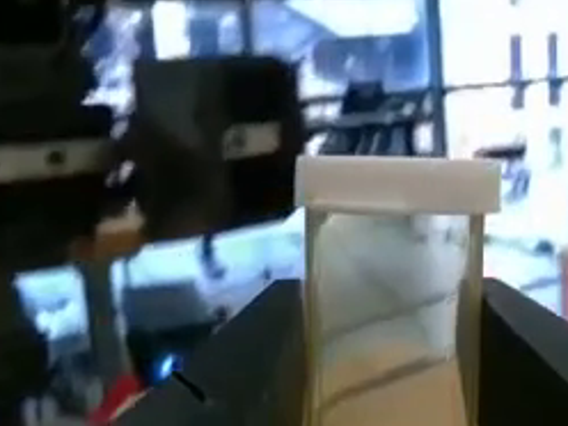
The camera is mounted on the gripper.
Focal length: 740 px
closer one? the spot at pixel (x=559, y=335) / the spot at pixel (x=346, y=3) The spot at pixel (x=559, y=335) is nearer.
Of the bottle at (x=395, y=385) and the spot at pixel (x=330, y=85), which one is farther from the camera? The spot at pixel (x=330, y=85) is further.
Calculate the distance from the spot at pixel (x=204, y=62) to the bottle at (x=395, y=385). I'd say 154 millimeters.
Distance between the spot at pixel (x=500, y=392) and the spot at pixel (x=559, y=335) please Roughly 11 millimeters in a straight line.
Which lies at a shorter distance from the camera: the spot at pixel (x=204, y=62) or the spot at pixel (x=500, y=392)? Looks like the spot at pixel (x=500, y=392).
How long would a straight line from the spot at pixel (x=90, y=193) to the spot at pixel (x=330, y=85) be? approx 4287 millimeters
